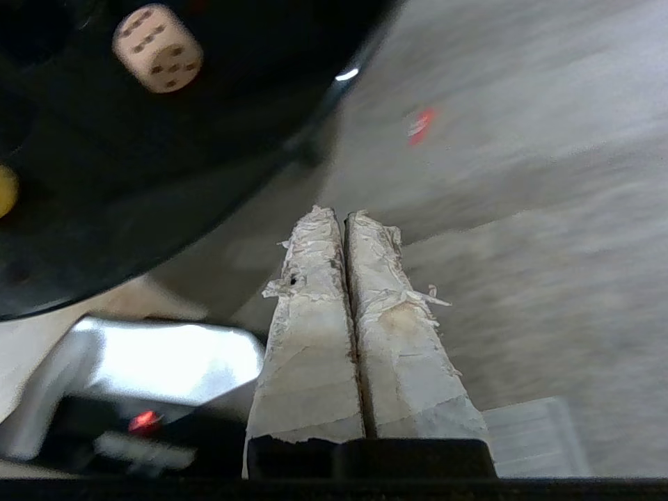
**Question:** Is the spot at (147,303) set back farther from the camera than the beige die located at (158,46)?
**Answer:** yep

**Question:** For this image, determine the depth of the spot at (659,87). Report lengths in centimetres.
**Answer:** roughly 72.5 cm

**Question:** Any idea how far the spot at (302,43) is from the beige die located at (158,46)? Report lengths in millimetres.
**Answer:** roughly 116 mm

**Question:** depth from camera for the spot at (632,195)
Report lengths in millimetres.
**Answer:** roughly 699 mm

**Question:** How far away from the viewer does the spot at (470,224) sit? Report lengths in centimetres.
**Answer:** roughly 74.0 cm

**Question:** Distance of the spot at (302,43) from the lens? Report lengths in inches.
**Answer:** roughly 14.7 in

